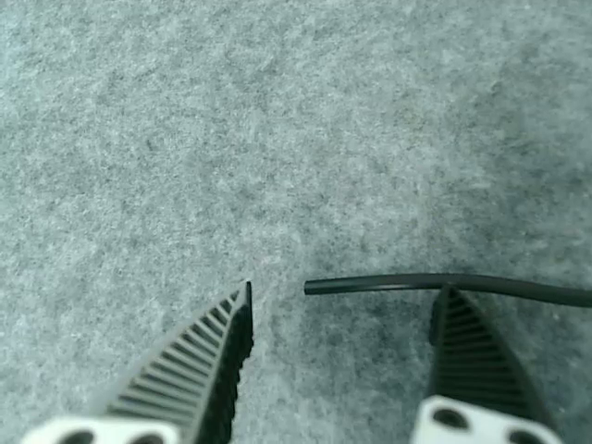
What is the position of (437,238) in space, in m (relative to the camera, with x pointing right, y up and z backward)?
(0.051, -0.005, -0.148)

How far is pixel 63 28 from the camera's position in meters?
0.221

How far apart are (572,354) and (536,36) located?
4.56 inches

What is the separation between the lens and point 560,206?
14.1 centimetres

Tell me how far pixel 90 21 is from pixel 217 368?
20.7 centimetres

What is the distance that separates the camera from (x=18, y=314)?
18.1 centimetres

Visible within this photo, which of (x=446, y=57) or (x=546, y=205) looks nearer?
(x=546, y=205)

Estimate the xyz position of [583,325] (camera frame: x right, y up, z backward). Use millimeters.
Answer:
(90, -32, -130)

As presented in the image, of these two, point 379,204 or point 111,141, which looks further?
point 111,141

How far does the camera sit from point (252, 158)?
0.174m

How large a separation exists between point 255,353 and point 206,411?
7.3cm

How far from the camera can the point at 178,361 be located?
0.091m

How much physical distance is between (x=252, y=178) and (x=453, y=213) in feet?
0.259

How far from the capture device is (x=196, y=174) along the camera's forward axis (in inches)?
7.01

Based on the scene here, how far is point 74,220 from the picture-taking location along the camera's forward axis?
7.35 inches

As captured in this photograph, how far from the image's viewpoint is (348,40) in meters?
0.178
